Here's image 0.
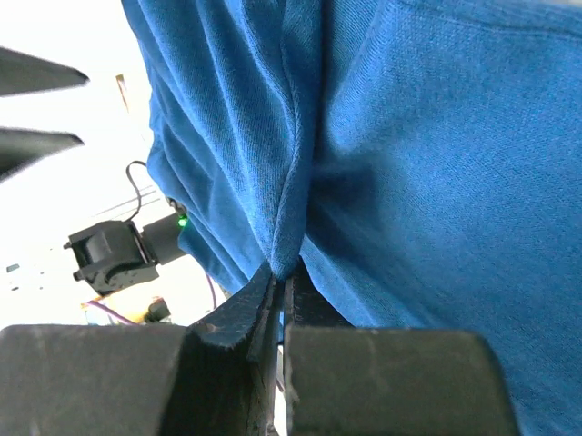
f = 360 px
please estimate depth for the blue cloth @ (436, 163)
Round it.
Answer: 9cm.
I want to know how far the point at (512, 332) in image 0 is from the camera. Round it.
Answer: 9cm.
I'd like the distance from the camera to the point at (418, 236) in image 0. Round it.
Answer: 10cm.
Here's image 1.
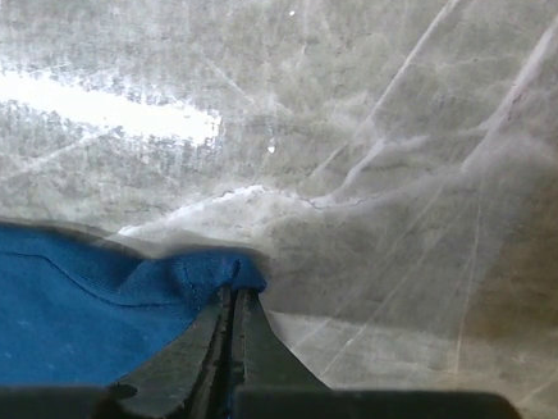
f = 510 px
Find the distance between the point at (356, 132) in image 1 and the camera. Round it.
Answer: 12cm.
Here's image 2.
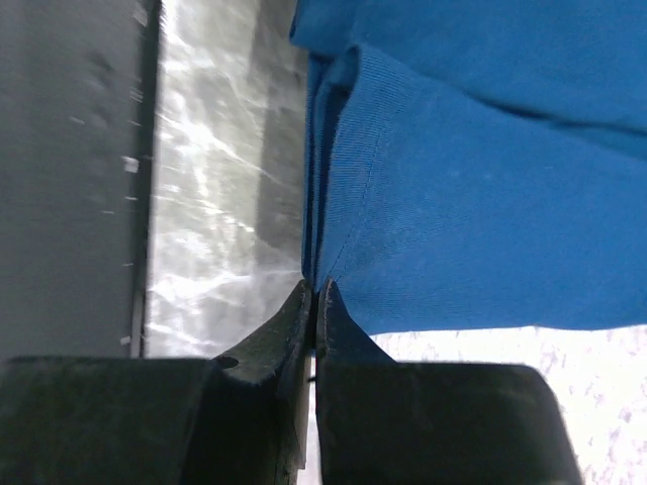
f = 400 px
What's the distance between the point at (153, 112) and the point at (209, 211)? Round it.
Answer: 4cm.
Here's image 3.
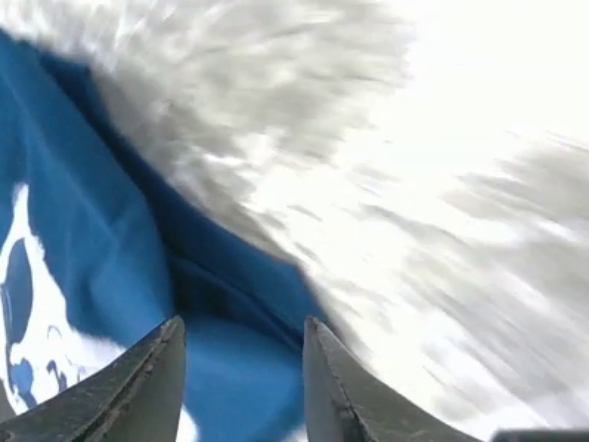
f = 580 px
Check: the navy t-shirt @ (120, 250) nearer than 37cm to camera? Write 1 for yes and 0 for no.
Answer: 1
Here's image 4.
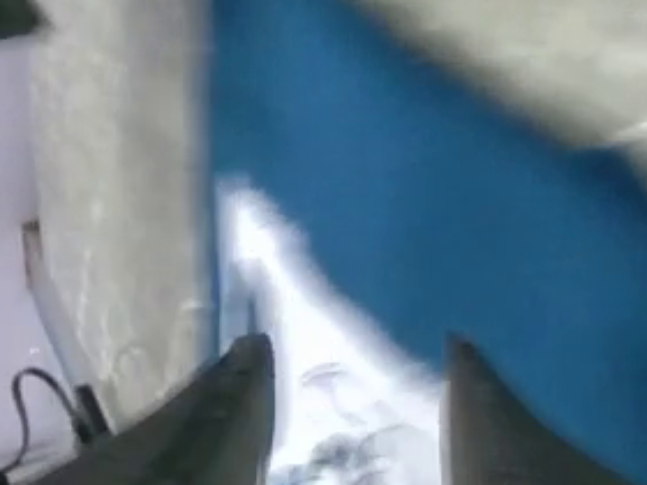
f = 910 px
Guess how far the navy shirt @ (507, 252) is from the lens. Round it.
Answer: 18cm.
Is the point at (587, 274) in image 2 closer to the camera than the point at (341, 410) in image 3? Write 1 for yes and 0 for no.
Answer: 0
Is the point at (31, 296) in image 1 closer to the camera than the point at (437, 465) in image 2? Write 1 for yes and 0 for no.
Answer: 0
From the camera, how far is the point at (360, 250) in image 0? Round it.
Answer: 13cm.
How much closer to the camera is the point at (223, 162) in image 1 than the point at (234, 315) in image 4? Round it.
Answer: 19cm.
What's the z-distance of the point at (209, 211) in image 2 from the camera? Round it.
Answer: 17cm.
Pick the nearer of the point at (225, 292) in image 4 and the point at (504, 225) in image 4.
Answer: The point at (504, 225) in image 4.
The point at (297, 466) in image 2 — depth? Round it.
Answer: 8cm.
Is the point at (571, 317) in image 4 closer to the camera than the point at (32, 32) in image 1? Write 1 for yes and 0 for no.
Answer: 0
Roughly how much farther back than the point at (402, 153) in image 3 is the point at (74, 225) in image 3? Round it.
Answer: 5cm.
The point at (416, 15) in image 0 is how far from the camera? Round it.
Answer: 7cm.
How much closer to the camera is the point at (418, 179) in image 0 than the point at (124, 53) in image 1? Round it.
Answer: 3cm.
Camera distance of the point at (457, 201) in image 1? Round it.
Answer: 12cm.
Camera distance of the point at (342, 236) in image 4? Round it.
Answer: 24cm.
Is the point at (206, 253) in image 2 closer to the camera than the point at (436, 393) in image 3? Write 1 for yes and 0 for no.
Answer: 1
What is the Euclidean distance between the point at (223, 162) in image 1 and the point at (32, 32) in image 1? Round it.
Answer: 6cm.
